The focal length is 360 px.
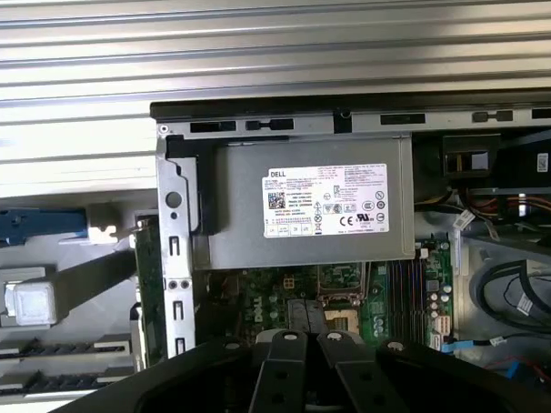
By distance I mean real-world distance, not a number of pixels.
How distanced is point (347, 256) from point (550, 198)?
0.849 ft

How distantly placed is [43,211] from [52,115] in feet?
0.472

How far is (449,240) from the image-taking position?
375mm

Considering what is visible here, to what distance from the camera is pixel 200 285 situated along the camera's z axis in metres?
0.228

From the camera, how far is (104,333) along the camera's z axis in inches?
14.78

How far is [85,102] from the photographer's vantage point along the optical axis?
37.7 centimetres

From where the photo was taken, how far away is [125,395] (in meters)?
0.084

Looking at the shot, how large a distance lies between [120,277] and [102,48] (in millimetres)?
237

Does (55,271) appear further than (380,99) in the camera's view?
Yes

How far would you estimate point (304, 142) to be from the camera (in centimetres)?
22.3

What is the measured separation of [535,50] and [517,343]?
31.0 cm

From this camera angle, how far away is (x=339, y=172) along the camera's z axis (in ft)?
0.733

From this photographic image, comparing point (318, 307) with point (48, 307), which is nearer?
point (318, 307)

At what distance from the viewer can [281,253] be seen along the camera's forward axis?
0.224 m

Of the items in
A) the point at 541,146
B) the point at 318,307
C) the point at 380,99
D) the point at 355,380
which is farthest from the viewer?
the point at 541,146

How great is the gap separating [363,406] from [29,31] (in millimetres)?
463

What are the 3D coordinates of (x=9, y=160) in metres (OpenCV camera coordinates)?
(-0.280, -0.048, 0.379)

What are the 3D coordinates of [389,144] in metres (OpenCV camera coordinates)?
(0.071, -0.039, 0.223)

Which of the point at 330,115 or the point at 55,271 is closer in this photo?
the point at 330,115

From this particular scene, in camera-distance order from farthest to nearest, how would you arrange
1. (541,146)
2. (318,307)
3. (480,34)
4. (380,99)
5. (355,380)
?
(480,34) > (541,146) > (380,99) > (318,307) > (355,380)

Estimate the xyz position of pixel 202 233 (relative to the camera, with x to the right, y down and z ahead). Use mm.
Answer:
(-43, 16, 213)

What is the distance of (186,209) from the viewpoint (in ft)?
0.683

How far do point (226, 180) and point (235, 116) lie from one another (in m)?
0.039
